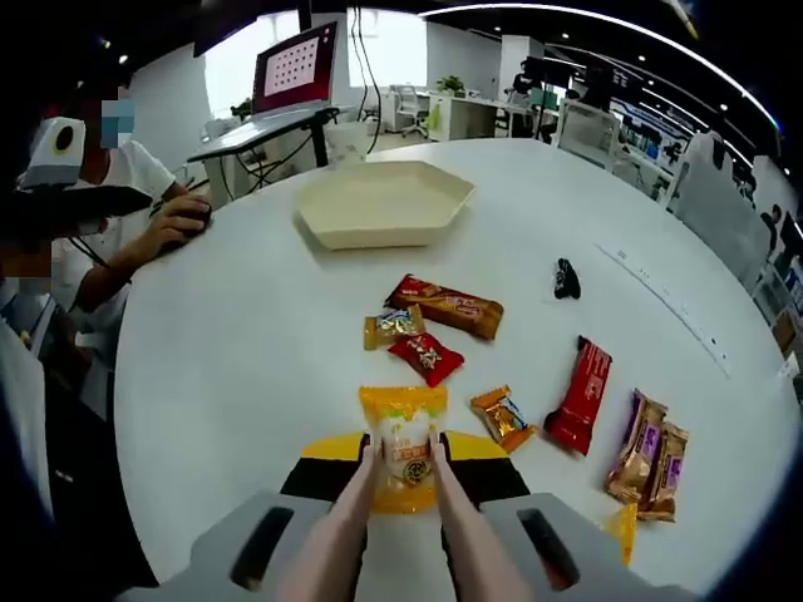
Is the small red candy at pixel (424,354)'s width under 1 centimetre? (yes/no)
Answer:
no
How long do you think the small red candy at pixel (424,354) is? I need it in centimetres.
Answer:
3.5 centimetres end to end.
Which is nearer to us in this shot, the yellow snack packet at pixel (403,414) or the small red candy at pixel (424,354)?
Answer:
It's the yellow snack packet.
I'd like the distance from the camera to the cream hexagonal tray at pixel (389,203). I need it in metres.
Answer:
I'd say 0.308 metres.
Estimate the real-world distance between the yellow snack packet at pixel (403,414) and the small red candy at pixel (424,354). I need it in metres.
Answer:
Straight line: 0.042 metres.
